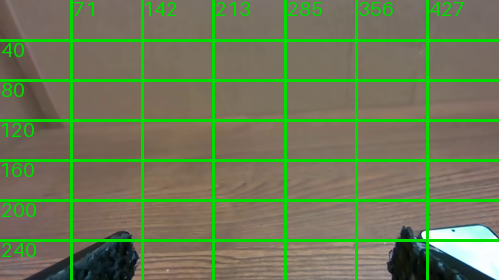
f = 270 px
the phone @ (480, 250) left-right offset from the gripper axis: right by 8 inches
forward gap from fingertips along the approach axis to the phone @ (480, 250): 5 inches
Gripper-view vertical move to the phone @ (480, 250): down
